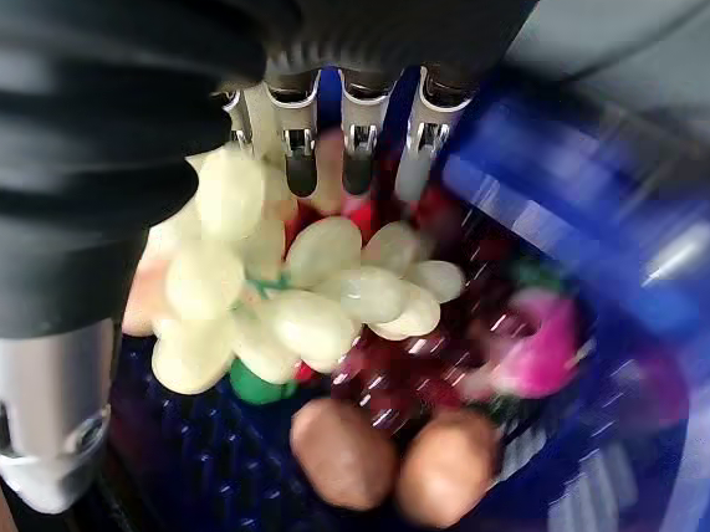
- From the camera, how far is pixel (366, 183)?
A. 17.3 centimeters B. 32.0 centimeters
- A
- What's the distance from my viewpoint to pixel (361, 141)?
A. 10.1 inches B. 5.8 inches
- B
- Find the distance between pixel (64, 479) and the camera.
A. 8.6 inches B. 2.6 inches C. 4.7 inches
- B
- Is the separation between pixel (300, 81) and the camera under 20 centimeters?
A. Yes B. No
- A
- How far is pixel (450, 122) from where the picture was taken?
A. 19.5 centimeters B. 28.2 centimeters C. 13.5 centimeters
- C
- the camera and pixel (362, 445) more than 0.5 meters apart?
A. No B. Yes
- A
